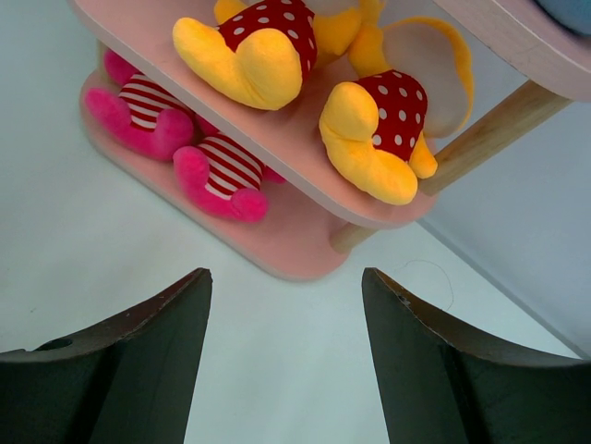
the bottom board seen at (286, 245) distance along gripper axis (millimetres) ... 189
